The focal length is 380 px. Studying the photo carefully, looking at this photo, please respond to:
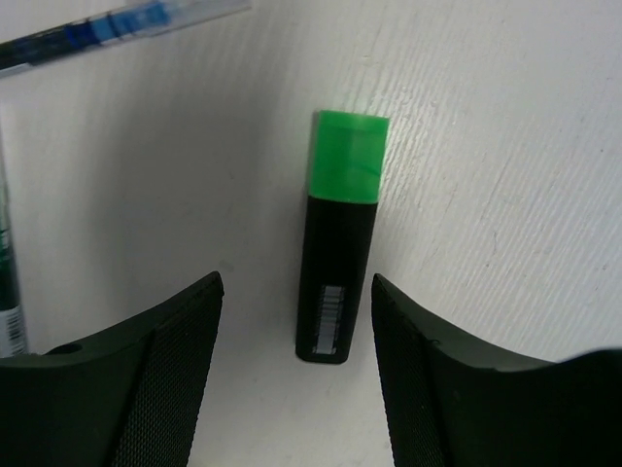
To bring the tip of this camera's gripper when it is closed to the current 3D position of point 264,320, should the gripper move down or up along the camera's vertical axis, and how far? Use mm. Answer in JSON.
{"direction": "down", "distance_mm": 20}

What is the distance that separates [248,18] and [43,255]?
0.128 m

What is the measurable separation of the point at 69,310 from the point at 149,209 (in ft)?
0.199

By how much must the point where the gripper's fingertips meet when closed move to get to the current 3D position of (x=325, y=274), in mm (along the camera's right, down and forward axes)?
(12, -2, 2)

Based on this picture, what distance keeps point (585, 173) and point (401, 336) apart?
4.80 inches

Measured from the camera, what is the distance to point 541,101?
150 millimetres

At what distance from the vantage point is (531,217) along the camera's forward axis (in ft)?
0.533

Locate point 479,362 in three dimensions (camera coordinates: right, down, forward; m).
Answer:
(0.030, 0.022, 0.067)

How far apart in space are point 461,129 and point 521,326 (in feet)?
0.314

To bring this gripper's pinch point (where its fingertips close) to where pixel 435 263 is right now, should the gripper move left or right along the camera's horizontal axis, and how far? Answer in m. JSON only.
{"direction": "right", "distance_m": 0.061}

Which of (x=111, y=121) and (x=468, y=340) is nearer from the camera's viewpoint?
(x=468, y=340)

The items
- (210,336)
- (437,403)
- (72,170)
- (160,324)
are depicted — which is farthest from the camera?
(72,170)

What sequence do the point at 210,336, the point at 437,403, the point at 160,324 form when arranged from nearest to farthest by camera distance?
1. the point at 437,403
2. the point at 160,324
3. the point at 210,336

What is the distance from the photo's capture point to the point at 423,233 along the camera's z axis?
163mm

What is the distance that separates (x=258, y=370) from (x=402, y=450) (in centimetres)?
9.5

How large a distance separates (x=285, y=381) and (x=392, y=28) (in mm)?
157

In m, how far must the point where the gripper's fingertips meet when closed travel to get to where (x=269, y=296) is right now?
0.024

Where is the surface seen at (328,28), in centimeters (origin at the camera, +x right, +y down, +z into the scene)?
(0.7, -7.8, 14.1)

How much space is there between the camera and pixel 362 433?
18.9 centimetres

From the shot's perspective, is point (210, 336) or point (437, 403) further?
point (210, 336)

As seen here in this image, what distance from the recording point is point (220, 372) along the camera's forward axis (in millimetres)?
178

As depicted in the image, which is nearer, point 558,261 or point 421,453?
point 421,453

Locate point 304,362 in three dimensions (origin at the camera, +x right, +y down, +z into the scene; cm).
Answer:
(-0.3, 5.7, 17.7)

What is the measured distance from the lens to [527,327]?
17.6 centimetres

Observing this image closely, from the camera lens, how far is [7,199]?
0.154 m

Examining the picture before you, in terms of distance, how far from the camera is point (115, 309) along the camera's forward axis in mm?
168

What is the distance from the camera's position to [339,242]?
0.483 ft
